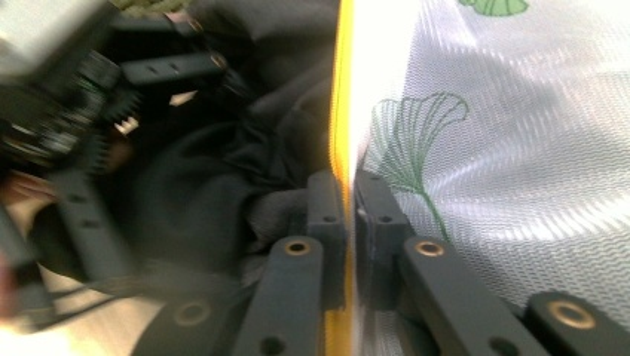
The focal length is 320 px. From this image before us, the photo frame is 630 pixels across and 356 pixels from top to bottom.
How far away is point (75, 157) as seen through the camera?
12.6cm

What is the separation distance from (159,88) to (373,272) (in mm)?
132

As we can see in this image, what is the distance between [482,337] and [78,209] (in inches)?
5.18

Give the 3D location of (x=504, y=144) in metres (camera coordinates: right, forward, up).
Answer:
(0.069, 0.117, 0.012)

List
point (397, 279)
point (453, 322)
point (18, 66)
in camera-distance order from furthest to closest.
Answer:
point (18, 66) > point (397, 279) > point (453, 322)

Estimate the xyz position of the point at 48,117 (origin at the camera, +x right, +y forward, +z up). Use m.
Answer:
(-0.098, 0.118, 0.022)

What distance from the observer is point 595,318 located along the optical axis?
5.0cm

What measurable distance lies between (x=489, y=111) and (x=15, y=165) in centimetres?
17.6

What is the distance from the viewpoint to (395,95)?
5.29 inches

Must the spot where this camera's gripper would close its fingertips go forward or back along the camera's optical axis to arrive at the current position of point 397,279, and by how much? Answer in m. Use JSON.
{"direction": "back", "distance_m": 0.037}

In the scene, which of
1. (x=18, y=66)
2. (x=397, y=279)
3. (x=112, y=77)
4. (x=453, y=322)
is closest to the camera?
(x=453, y=322)

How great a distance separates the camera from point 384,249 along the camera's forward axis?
75 mm

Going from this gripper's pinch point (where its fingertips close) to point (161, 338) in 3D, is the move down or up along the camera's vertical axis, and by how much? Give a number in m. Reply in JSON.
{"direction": "down", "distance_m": 0.018}

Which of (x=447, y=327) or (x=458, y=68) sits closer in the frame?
(x=447, y=327)

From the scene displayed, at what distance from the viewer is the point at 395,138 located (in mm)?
131

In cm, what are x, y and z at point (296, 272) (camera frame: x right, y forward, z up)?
(-0.3, 6.1, -1.8)

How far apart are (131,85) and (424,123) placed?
12.6cm

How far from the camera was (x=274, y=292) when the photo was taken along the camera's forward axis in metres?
0.056

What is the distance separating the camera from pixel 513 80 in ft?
0.416

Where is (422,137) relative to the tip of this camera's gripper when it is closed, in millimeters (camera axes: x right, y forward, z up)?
(35, 18, 23)

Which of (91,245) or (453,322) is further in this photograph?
(91,245)

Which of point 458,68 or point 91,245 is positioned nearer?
point 91,245

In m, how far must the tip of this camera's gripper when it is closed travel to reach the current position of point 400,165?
0.033

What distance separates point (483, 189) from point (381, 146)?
41 millimetres

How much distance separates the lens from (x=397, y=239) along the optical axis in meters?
0.074

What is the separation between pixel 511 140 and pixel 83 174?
6.39 inches

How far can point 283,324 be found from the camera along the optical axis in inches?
1.95
